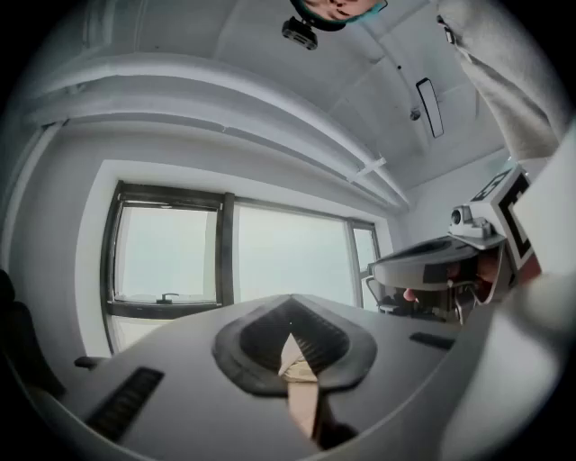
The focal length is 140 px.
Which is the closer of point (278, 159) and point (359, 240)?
point (278, 159)

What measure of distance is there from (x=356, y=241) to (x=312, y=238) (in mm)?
941

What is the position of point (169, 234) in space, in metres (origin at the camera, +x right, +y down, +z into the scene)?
(-0.903, 0.042, 0.831)

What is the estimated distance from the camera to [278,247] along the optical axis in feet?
4.296

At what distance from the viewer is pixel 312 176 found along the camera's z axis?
1379mm

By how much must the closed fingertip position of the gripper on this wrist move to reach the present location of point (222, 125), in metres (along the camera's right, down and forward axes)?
(-0.408, -0.682, 0.544)

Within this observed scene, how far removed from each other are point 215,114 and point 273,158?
0.622 meters

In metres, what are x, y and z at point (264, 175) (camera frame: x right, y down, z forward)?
(-0.198, -0.437, 1.040)

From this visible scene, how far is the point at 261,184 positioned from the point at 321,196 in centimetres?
65.2

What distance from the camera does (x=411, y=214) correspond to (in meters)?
2.279

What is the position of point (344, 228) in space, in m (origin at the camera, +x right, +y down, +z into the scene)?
(0.855, -0.012, 1.991)

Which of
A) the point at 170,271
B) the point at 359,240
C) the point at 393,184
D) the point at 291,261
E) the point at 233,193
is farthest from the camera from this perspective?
the point at 359,240

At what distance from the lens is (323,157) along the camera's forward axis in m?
1.100

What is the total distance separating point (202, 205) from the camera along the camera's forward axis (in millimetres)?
991

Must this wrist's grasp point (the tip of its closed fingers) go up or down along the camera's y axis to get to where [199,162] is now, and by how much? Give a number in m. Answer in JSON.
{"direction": "up", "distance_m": 0.513}

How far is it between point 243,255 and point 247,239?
0.462 feet

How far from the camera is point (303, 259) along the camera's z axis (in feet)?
4.638

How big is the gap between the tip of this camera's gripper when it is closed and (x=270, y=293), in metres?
1.136

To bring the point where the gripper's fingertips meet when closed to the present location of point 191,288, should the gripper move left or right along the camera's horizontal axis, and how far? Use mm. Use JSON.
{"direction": "left", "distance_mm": 718}

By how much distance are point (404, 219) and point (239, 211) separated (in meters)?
3.191

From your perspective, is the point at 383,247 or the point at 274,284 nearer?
the point at 274,284

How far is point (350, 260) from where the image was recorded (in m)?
1.820

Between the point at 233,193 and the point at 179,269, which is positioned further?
the point at 233,193

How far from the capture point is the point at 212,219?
1045 millimetres

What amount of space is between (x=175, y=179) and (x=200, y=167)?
0.764ft

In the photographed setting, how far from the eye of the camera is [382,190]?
176.6 centimetres

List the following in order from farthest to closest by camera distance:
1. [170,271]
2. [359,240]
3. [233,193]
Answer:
[359,240]
[233,193]
[170,271]
